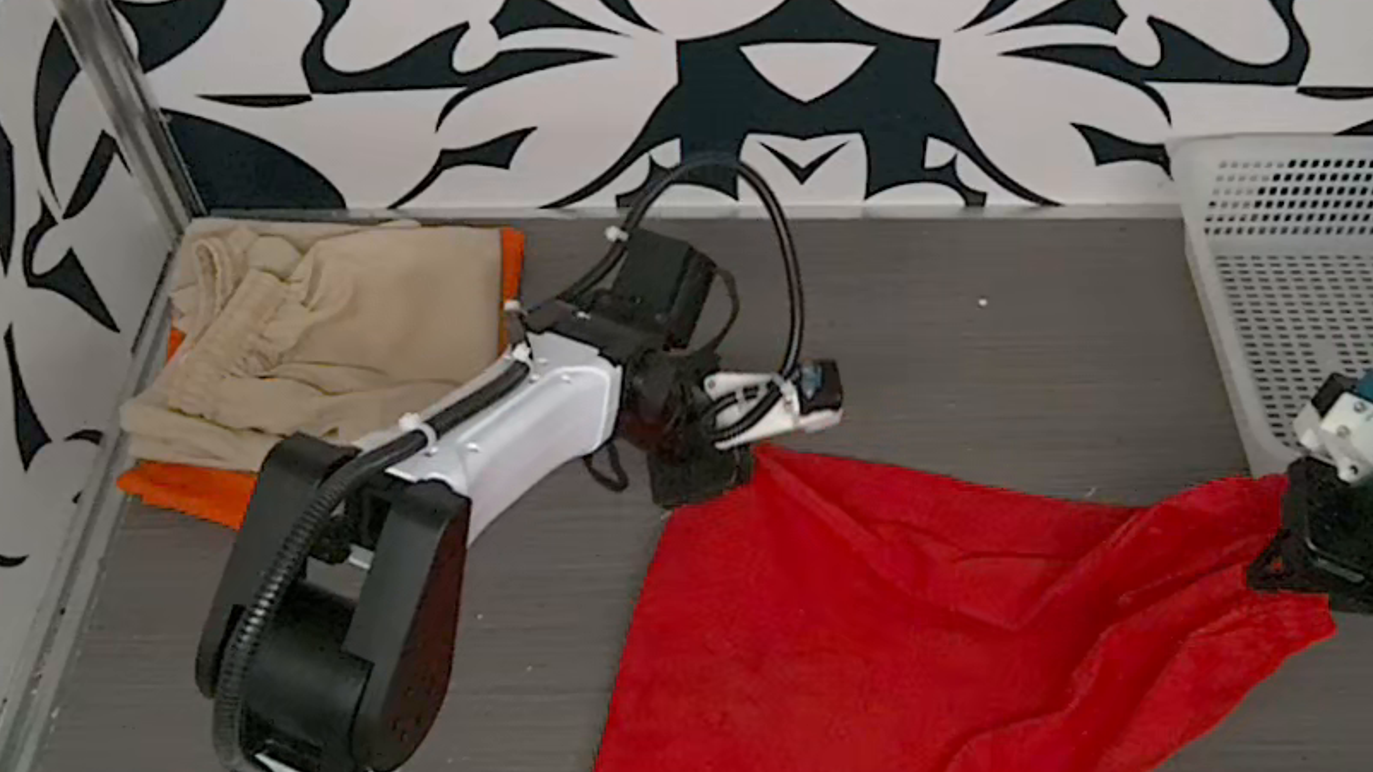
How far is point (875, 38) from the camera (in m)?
1.151
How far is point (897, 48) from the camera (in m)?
1.155
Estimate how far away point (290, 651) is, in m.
0.539
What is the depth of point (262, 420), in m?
1.029
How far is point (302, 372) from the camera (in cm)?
104.2
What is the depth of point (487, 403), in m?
0.632
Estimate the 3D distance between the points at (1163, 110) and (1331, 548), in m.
0.591
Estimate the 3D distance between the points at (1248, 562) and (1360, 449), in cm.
10.0
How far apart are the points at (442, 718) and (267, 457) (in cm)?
14.2
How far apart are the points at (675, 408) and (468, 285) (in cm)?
35.9
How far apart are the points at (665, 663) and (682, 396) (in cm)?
20.1
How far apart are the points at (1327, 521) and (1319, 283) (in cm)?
51.9
